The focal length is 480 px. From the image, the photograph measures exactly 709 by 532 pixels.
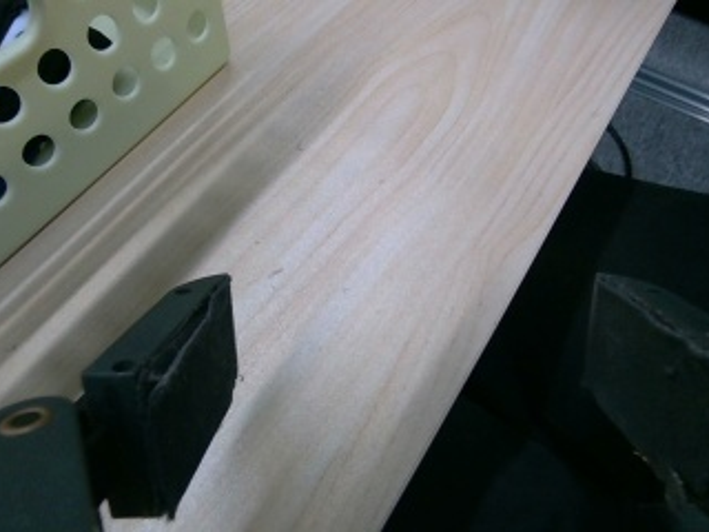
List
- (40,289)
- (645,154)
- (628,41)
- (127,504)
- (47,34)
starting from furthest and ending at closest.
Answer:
(645,154), (628,41), (40,289), (47,34), (127,504)

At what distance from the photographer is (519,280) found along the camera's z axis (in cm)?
13.6

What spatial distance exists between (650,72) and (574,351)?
1211mm

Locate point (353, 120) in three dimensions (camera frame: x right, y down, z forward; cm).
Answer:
(0.0, -4.9, 16.2)

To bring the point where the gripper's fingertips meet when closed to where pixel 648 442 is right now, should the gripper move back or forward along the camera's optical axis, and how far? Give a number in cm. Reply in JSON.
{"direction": "back", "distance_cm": 3.7}

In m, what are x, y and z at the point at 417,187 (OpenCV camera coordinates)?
(0.020, -0.025, 0.150)

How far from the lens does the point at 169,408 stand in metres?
0.066

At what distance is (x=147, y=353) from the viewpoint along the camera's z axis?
0.213 feet

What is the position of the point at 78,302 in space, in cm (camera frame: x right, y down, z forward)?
(-7.3, 1.0, 12.9)

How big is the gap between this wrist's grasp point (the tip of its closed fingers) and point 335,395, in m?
0.031

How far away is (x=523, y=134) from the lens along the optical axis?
16.2cm

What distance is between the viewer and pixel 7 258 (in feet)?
0.440

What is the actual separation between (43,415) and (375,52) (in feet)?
0.525

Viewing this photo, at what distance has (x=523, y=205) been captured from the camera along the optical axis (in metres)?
0.148

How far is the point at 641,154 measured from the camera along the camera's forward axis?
103.1 cm

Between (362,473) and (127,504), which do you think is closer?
(127,504)

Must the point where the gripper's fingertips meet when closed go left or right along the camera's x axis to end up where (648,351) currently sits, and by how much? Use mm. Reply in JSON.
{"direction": "right", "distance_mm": 33}

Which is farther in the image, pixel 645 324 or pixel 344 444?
pixel 344 444

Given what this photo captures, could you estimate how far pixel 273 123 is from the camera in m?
0.161

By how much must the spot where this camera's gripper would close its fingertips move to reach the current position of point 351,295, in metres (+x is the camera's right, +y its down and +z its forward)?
(-0.015, 0.001, 0.019)

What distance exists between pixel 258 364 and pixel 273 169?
0.204 ft

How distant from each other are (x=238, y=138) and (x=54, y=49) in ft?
0.177

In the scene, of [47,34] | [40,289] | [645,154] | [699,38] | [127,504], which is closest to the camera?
[127,504]

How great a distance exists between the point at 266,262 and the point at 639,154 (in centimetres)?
113.5

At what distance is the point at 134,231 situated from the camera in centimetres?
14.0

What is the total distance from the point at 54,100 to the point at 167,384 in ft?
0.301

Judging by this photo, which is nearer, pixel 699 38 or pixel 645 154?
pixel 645 154
